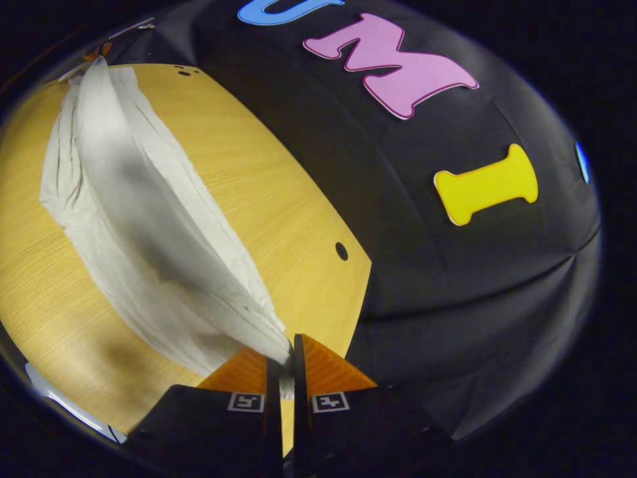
Is the spot at pixel [421, 205] nearer the camera than the spot at pixel [386, 220], or is it the reverse?
Options: the spot at pixel [421, 205] | the spot at pixel [386, 220]
the spot at pixel [421, 205]
Is the spot at pixel [466, 205] nearer the camera than the spot at pixel [363, 249], or is it the reverse?
Options: the spot at pixel [363, 249] | the spot at pixel [466, 205]
the spot at pixel [466, 205]
Is the spot at pixel [347, 224] nearer the camera than the spot at pixel [421, 208], or is it the reverse?
Options: the spot at pixel [421, 208] | the spot at pixel [347, 224]
the spot at pixel [421, 208]
What's the depth to the spot at pixel [438, 224]?
Options: 0.502 m | 0.304 m
0.502 m
What's the length of the vector from the spot at pixel [386, 220] to the spot at pixel [421, 205]?
Options: 0.114 m | 0.189 m | 0.312 m
0.114 m
